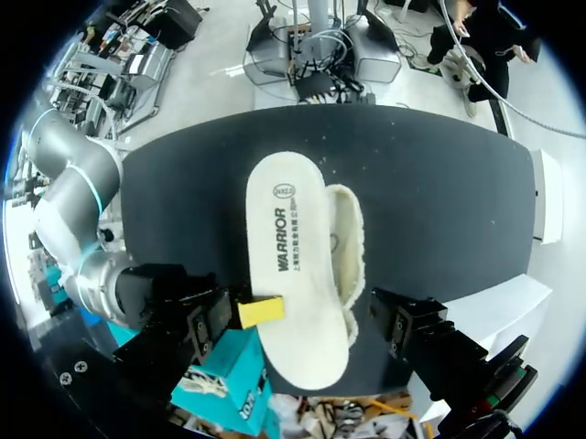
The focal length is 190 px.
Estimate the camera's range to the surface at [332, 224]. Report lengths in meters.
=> 0.294m
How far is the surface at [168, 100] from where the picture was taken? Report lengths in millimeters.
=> 1084mm
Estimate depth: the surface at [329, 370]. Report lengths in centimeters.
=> 16.1cm
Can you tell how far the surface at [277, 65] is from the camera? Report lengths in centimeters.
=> 71.5cm
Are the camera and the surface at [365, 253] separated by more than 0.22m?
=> Yes
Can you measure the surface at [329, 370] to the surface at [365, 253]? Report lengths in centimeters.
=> 19.6cm
